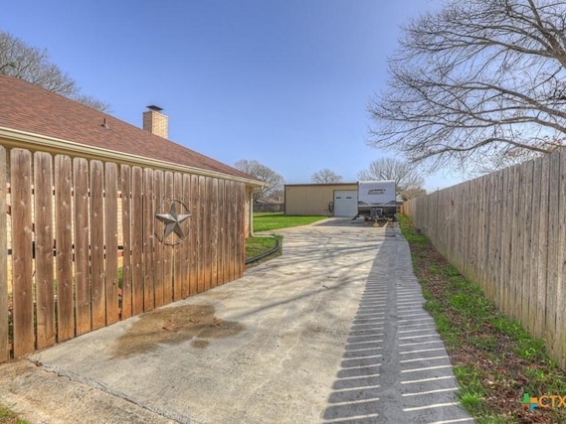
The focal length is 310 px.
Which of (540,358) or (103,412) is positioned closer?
(103,412)

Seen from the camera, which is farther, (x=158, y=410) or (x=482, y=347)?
(x=482, y=347)

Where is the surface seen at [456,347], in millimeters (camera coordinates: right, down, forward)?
(1706, 1332, 3020)

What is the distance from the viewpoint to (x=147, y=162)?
6534mm

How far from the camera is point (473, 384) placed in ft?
7.69

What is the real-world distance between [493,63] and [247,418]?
10762mm

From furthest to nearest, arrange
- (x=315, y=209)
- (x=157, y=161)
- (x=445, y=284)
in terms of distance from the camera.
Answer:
(x=315, y=209)
(x=157, y=161)
(x=445, y=284)

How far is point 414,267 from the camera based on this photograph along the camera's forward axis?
7.16 meters

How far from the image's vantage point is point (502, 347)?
2.98m

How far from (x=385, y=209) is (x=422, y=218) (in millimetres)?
6572

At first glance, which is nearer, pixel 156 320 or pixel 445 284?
pixel 156 320

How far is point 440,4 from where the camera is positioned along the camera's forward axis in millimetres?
8330

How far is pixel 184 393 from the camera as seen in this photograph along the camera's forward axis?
2318 mm

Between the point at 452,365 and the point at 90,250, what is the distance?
3804mm

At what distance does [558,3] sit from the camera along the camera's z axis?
25.1 ft

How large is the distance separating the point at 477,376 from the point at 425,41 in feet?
30.5

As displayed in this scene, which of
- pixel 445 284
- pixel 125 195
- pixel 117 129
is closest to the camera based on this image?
pixel 125 195

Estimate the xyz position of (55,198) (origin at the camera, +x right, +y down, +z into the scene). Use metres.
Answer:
(-2.27, -0.14, 3.17)

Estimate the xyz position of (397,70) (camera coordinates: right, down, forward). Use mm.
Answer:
(3508, -4323, 9437)

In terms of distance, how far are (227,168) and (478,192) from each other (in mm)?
9898

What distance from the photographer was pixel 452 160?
33.1 feet

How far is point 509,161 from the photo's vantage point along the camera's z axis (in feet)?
35.3

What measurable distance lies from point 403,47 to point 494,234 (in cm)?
724
